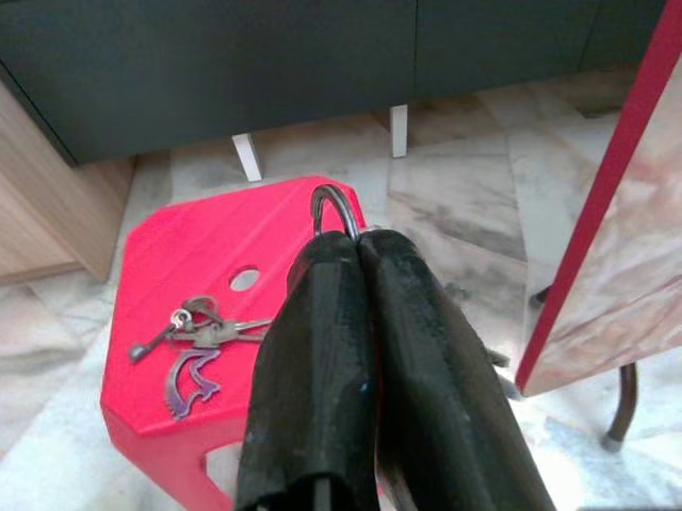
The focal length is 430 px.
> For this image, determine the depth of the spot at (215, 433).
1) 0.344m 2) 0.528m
1) 0.344m
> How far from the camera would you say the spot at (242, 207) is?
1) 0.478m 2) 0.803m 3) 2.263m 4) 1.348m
1) 0.478m
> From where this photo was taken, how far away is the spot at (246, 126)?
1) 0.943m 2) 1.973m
1) 0.943m
